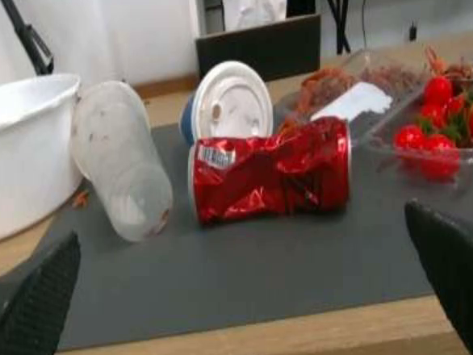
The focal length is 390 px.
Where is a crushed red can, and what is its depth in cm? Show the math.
Pixel: (295, 170)
Endpoints: (189, 178), (350, 161)
Size in pixels = sqrt((350 - 189)**2 + (178 - 161)**2) = 162 px
Real size ~ 12.9 cm
Depth = focal length * real size / size in pixels = 390 * 12.9 / 162 = 31.1 cm
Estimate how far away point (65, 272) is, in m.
0.11
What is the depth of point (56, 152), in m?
0.42
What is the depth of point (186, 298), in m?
0.28
